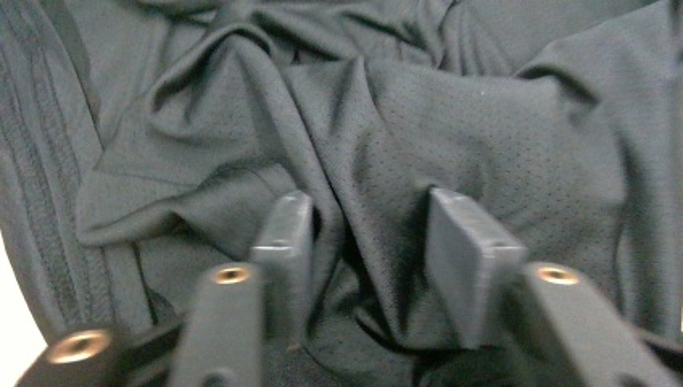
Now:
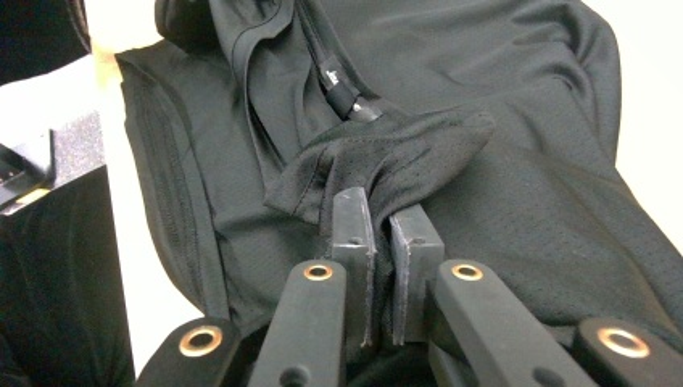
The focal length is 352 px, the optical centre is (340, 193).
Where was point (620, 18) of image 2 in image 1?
out of view
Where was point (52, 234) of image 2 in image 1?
out of view
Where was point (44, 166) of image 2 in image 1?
out of view
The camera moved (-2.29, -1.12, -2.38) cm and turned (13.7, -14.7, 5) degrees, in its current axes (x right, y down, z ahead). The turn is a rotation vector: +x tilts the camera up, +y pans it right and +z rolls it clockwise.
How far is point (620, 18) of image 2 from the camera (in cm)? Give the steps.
Same point in image 1: out of view, so can't triangulate
Depth by eye ≈ 22.2 cm
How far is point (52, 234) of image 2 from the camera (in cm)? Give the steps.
Same point in image 1: out of view, so can't triangulate
Depth by eye ≈ 31.1 cm
